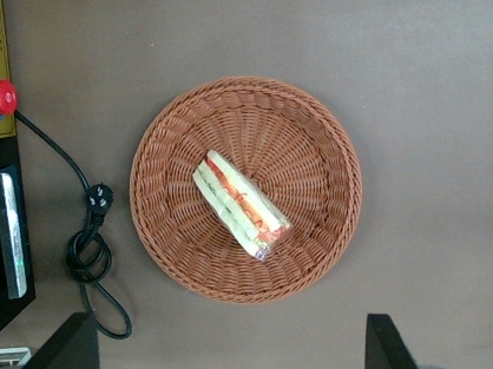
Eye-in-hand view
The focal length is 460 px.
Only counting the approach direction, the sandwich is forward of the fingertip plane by 37 cm.
